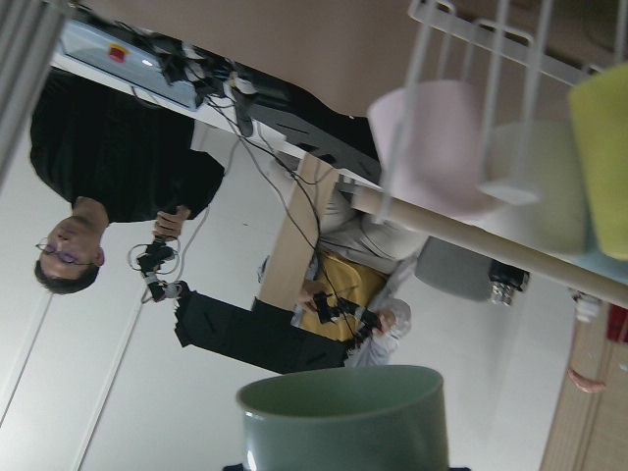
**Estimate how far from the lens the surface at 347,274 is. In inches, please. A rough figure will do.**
I'd estimate 67 inches.

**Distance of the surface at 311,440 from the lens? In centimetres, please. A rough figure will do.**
That's 12 centimetres.

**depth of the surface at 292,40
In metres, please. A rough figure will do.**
Depth: 0.45 metres.

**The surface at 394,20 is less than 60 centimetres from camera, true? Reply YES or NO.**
YES

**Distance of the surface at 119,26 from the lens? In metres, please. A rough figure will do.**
Looks like 0.77 metres.

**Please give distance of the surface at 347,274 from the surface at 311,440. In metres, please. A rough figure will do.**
It's about 1.59 metres.

